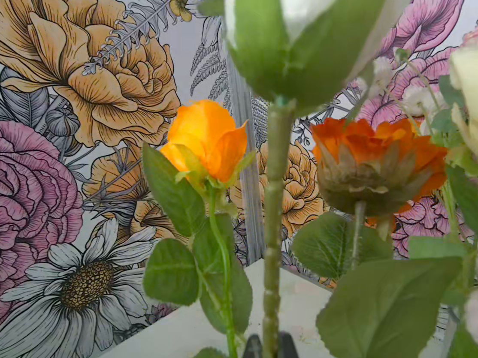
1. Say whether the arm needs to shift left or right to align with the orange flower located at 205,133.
The answer is left.
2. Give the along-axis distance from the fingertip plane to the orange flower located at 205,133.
The orange flower located at 205,133 is 11.7 cm ahead.
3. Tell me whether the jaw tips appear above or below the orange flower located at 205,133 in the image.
The jaw tips appear below the orange flower located at 205,133 in the image.
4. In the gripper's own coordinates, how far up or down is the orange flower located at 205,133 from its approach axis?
Move 3.0 cm up.
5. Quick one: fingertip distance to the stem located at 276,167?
That's about 5.9 cm.
